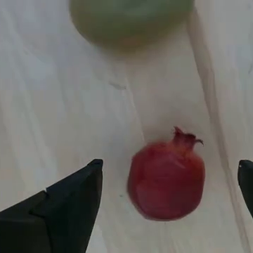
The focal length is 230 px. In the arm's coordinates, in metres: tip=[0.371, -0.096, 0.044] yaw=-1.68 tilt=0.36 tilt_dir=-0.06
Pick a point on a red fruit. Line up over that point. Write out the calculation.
Red fruit: at (166, 180)
Going straight down, the gripper lands at: (168, 164)
Gap right in the image ≈ 0.000 m
Gap up in the image ≈ -0.008 m
Image right, in the arm's axes = (cos(yaw), sin(yaw)) = (cos(-1.68), sin(-1.68)) = (-0.109, -0.994)
Image up, in the arm's axes = (-sin(yaw), cos(yaw)) = (0.994, -0.109)
Move = gap right × image right + gap up × image up = 0.000 × (-0.109, -0.994) + (-0.008) × (0.994, -0.109) = (-0.008, 0.001) m
Goal = tip + move = (0.371, -0.096) + (-0.008, 0.001) = (0.363, -0.095) m
Distance to move = √((-0.008)² + 0.001²) = 0.008 m
Lined up before the move (within 0.02 m)? 0.008 < 0.02, so yes
